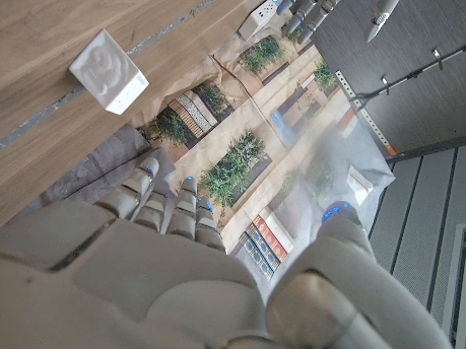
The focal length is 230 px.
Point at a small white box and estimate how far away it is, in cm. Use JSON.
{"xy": [105, 69], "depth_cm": 23.1}
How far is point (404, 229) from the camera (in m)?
1.504
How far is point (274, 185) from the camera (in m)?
0.675
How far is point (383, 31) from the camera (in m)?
1.476
